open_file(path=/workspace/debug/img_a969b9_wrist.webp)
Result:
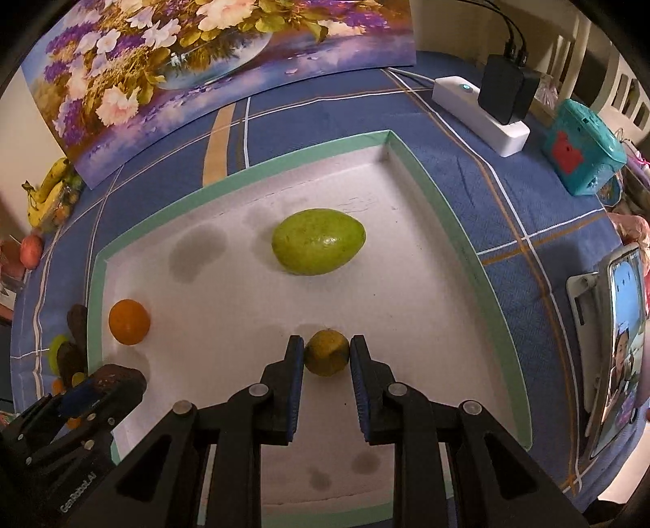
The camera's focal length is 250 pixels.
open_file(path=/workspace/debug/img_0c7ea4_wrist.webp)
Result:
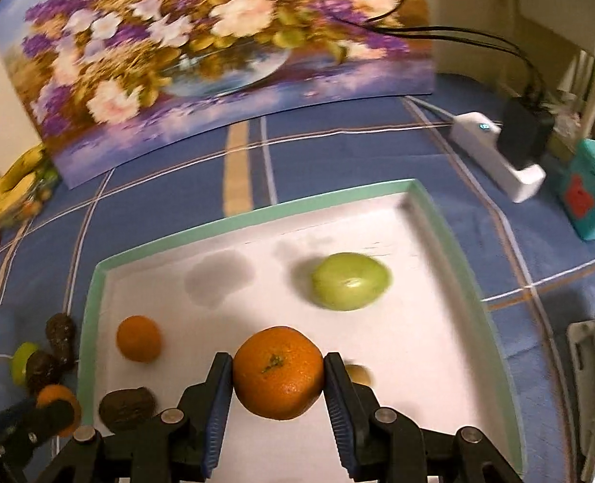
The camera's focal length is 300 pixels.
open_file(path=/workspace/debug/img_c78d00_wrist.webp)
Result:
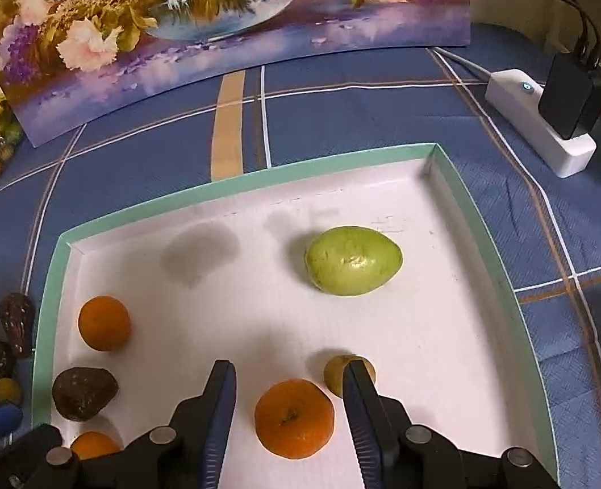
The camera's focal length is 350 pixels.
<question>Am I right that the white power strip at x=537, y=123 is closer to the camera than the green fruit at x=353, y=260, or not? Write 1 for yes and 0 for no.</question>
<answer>0</answer>
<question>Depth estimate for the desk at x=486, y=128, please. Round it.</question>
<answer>0.27 m.</answer>
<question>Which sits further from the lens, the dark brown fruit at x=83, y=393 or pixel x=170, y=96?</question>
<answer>Pixel x=170, y=96 is further.</answer>
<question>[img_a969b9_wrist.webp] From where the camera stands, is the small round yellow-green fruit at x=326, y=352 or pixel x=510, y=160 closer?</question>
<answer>Pretty sure it's the small round yellow-green fruit at x=326, y=352.</answer>
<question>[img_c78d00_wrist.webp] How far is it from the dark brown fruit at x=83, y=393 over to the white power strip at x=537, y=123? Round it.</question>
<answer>About 0.39 m.</answer>
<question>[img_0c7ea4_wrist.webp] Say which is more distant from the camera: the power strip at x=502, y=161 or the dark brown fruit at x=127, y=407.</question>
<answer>The power strip lies farther out.</answer>
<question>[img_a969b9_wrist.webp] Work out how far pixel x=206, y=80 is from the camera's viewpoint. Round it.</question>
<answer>Pixel x=206, y=80 sits about 0.23 m away.</answer>
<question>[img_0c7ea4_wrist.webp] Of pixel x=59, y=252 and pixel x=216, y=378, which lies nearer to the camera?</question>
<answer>Pixel x=216, y=378 is closer to the camera.</answer>
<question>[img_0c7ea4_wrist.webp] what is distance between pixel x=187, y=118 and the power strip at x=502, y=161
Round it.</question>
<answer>They're about 0.38 m apart.</answer>
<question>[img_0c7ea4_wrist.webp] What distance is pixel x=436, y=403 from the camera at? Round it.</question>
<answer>Looks like 0.15 m.</answer>
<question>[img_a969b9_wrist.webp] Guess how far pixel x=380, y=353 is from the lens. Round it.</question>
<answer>It's about 0.14 m away.</answer>
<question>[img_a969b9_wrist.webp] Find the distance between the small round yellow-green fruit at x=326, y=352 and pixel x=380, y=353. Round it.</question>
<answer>approx 0.04 m</answer>
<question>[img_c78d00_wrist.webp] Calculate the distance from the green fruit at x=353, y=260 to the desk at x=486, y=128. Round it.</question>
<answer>Close to 0.20 m.</answer>
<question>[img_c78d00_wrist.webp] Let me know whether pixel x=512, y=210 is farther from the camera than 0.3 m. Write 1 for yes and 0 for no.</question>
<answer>0</answer>
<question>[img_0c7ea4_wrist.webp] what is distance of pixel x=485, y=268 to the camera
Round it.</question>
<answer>It's 0.20 m away.</answer>
